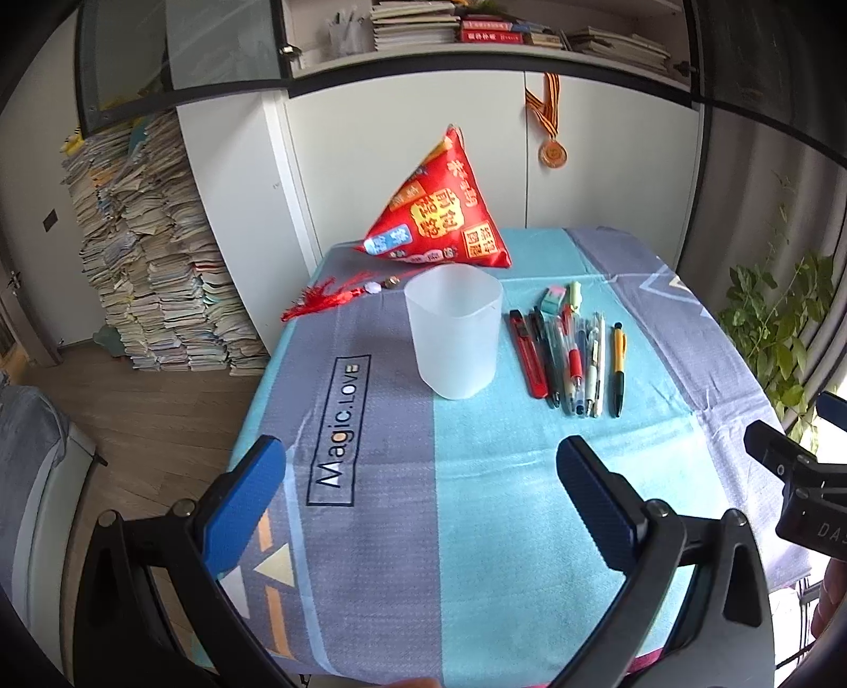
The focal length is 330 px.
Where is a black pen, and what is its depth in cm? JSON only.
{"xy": [536, 318], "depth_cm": 34.6}
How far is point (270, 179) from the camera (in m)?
0.579
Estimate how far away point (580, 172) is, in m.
0.625
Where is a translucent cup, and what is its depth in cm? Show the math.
Position in the image: (454, 304)
Opposite edges: (448, 264), (472, 395)
Span in the image = sqrt((472 - 448)^2 + (395 - 264)^2) = 133 px
True span ≈ 11.7 cm
Distance from the camera = focal length * true span / span in the image = 330 * 11.7 / 133 = 29.0 cm
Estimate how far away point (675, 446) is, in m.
0.211
